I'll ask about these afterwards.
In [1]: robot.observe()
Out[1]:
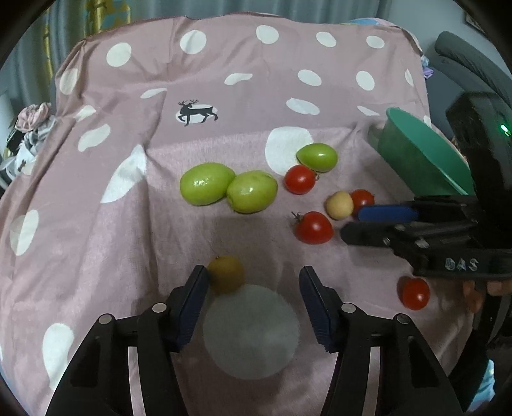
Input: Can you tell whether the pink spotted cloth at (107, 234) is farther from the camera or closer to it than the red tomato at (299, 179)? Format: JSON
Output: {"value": "closer"}
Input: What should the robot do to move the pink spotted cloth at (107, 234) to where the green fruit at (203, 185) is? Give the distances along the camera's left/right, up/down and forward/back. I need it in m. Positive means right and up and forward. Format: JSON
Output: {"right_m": 0.074, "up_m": 0.040, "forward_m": 0.034}
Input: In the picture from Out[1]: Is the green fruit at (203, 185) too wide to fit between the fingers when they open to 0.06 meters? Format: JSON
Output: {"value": false}
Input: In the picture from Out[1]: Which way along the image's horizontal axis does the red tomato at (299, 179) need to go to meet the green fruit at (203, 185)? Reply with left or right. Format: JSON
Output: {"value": "left"}
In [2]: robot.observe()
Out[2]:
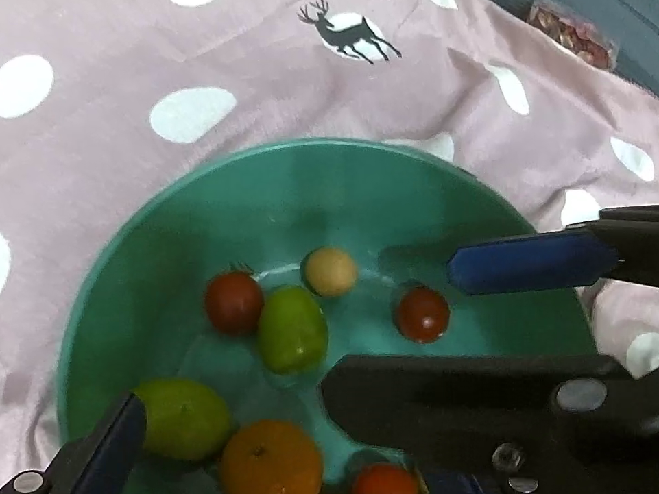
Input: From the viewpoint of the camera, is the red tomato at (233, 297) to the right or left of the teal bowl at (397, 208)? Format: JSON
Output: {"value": "left"}
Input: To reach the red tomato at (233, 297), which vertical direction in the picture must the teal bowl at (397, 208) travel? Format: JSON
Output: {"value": "down"}
